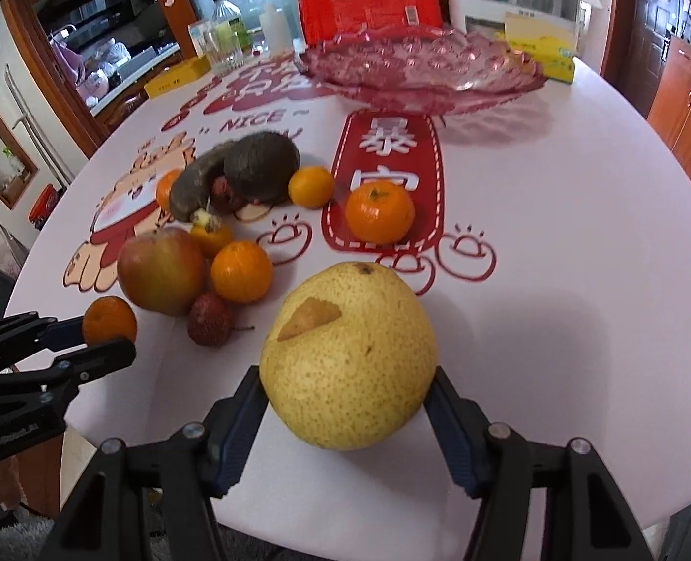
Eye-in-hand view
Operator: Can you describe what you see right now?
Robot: I see a black gripper around a yellow pear at a table with a printed white cover, with assorted fruit, a pinkish-red plate and some boxes further back.
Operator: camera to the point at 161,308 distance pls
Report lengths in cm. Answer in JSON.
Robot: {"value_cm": 16.4}
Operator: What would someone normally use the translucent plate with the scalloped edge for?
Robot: It is normally used for holding or serving food such as fruit or snacks.
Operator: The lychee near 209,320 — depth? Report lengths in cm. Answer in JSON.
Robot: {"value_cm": 16.6}
